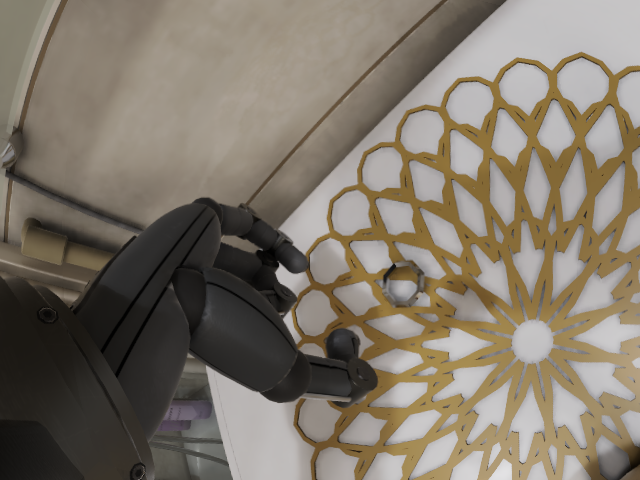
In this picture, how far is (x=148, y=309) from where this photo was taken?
63mm

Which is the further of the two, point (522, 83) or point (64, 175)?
point (64, 175)

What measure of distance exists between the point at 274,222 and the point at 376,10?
0.258 m

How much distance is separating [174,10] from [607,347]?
0.335 m

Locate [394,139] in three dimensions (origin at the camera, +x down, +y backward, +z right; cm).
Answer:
(-7.8, -24.4, 5.8)

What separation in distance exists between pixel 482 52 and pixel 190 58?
22.5 cm

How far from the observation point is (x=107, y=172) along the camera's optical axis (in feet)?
0.851

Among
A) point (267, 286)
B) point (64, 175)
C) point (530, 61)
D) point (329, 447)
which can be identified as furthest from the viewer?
point (64, 175)

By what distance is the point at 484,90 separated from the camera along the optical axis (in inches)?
7.71

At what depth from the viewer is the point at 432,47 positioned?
265 mm

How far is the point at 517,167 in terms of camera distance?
0.552 feet

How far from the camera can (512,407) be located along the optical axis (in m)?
0.136

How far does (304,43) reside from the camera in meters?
0.234

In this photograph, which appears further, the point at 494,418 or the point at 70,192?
the point at 70,192

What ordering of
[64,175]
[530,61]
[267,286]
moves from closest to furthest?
[267,286] → [530,61] → [64,175]

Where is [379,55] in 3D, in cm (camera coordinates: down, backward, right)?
(-16.6, -26.1, 5.4)

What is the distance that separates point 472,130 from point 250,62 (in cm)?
17.7

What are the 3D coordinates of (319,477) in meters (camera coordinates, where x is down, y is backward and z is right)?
(0.181, -0.205, 0.000)

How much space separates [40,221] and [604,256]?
0.467m

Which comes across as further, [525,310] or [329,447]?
[329,447]

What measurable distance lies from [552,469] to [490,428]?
44mm

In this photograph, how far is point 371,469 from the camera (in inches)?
7.11

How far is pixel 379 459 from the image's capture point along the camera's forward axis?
18.0 cm
